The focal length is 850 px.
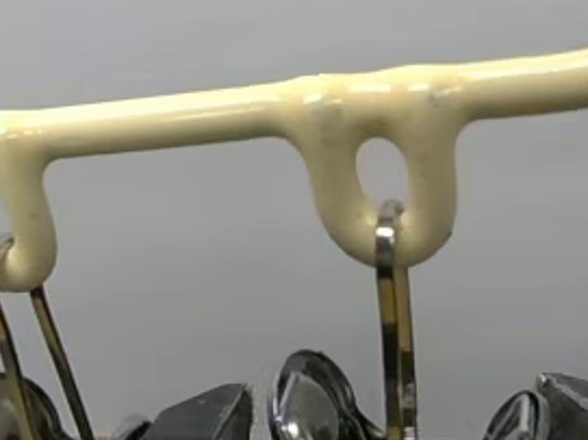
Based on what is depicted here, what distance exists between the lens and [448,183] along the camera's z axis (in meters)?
0.098

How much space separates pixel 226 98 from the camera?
0.353ft

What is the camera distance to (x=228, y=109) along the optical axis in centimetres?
10.8

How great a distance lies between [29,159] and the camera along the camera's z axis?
110mm

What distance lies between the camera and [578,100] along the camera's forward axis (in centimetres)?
9.6
